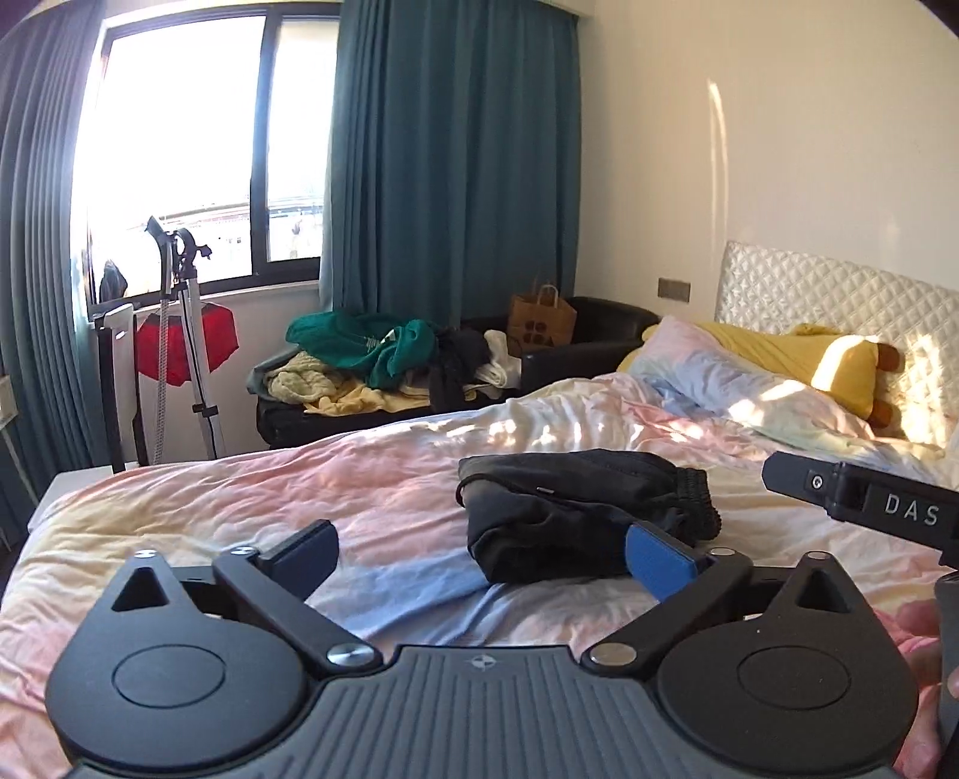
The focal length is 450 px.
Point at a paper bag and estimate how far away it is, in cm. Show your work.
Position in the image: (540, 318)
Opposite edges: (507, 325), (575, 310)
Apparent span = √((575 - 507)² + (325 - 310)²) = 70 px
True span ≈ 30.7 cm
Depth = focal length × true span / apparent span = 450 × 30.7 / 70 = 197.4 cm
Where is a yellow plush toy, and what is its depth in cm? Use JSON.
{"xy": [834, 366], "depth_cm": 91.4}
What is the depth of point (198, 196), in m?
1.476
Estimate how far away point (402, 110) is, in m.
1.544
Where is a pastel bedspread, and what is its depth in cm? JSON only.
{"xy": [336, 498], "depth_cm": 68.5}
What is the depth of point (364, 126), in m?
1.494
